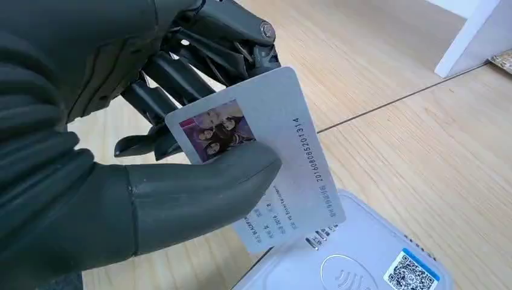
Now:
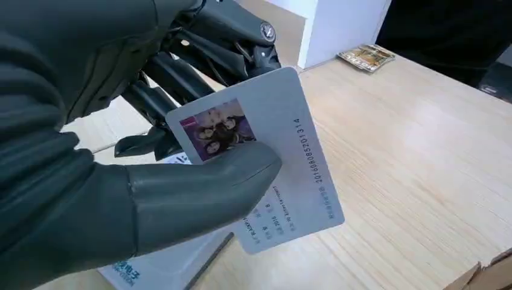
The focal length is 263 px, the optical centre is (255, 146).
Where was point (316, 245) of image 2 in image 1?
out of view
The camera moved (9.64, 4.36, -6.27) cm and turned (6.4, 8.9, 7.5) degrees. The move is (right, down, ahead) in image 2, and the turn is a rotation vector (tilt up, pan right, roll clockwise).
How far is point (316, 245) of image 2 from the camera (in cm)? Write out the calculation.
Match in image 1: out of view, so can't triangulate
Estimated depth ≈ 21.8 cm
